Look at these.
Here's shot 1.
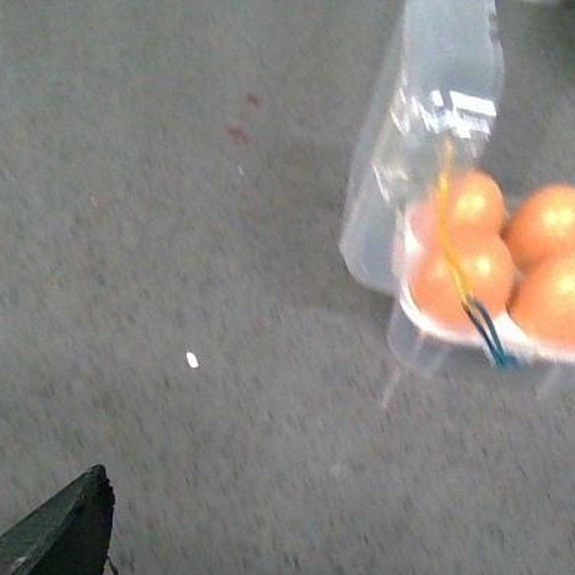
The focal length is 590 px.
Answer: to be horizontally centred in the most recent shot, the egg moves left.
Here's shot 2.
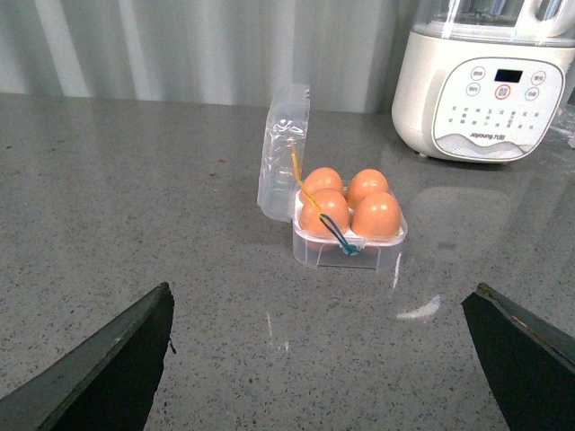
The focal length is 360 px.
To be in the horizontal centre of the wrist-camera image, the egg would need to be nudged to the left.
